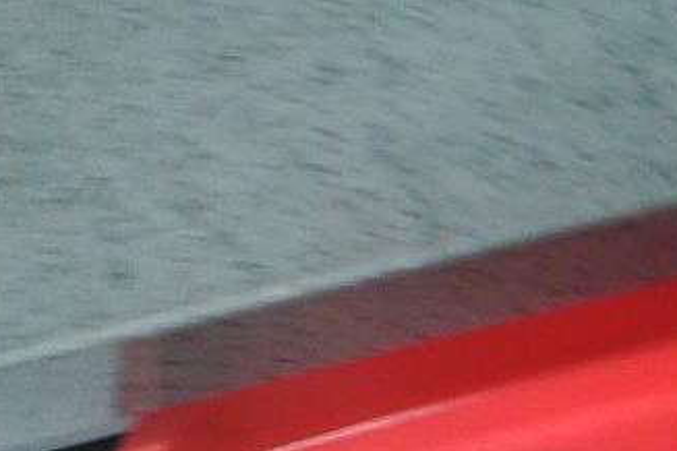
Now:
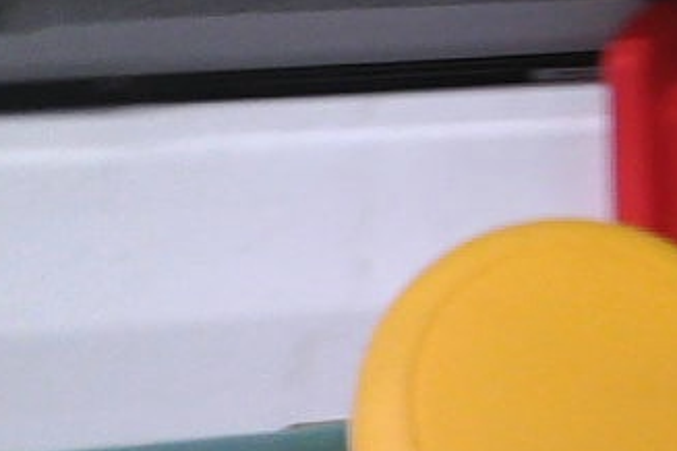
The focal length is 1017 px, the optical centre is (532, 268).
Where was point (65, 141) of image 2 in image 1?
out of view
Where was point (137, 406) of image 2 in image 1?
out of view
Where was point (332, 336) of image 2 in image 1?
out of view
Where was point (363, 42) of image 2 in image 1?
out of view
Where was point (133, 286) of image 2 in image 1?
out of view
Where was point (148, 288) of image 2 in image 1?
out of view
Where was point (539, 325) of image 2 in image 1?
out of view
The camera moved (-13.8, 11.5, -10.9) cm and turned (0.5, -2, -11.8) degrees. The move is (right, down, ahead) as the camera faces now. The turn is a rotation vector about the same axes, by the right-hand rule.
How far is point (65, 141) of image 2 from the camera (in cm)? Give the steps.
Same point in image 1: out of view, so can't triangulate
Depth by eye ≈ 43.1 cm
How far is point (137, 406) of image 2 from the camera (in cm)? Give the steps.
Same point in image 1: out of view, so can't triangulate
Depth by eye ≈ 36.8 cm
